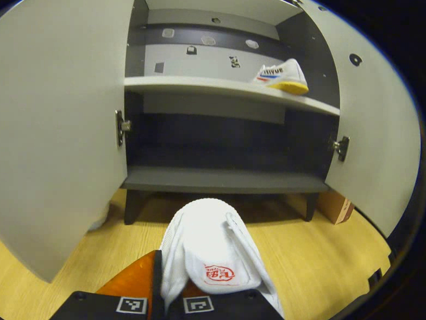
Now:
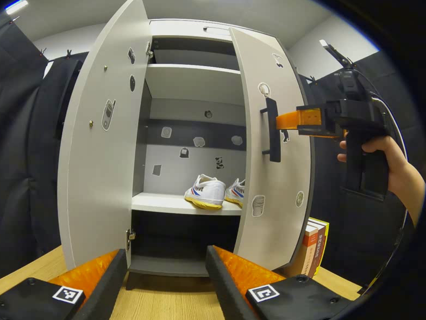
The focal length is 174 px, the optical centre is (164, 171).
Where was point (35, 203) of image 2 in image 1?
hidden
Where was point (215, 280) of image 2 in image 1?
on the gripper
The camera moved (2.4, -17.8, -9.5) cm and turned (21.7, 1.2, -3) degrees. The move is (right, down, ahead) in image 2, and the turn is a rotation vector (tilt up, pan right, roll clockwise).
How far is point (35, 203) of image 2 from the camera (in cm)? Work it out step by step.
In image 1: hidden, so can't triangulate
Estimated depth: about 86.2 cm
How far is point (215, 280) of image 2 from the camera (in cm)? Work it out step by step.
In image 1: it moves with the camera, so can't triangulate
Estimated depth: about 10.4 cm
